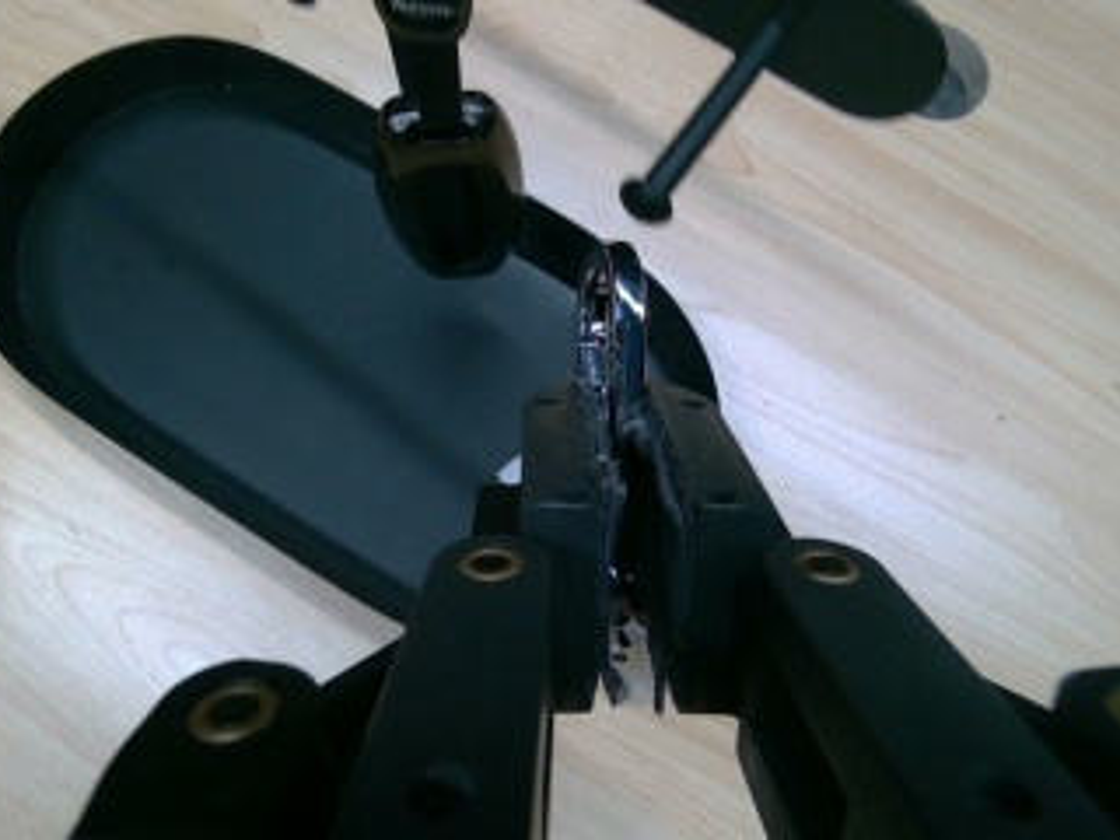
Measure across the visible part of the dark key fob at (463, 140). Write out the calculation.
Real size ≈ 3.8 cm
Edge pixels: (376, 140), (516, 140)
Size in the image = 516 - 376 = 140 px
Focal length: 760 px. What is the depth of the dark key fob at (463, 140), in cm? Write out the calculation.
Depth = focal length × real size / size in the image = 760 × 3.8 / 140 = 20.6 cm
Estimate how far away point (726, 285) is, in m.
0.313
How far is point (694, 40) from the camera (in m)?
0.334
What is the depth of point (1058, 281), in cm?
31.9
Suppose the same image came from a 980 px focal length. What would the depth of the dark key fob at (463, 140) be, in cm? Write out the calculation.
Depth = focal length × real size / size in the image = 980 × 3.8 / 140 = 26.6 cm
